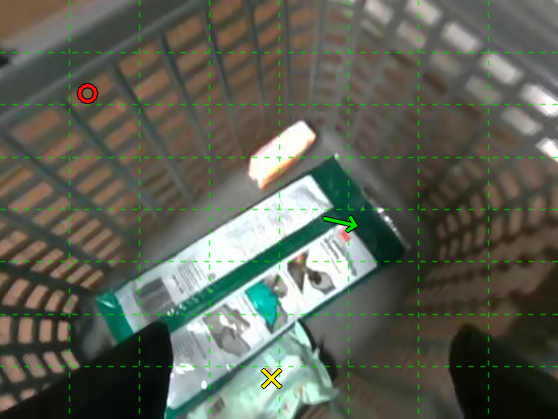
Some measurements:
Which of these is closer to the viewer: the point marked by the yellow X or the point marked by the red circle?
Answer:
the point marked by the red circle
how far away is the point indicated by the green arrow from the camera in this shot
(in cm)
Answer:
about 41.4 centimetres
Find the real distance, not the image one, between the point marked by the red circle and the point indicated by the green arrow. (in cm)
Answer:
about 28.6 centimetres
